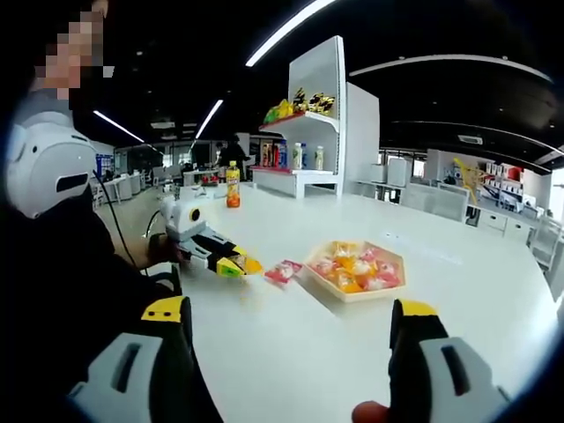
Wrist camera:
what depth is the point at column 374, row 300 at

26.6 centimetres

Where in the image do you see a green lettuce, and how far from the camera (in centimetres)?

I can't spot any green lettuce.

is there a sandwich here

No

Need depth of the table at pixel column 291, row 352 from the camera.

17.7 centimetres

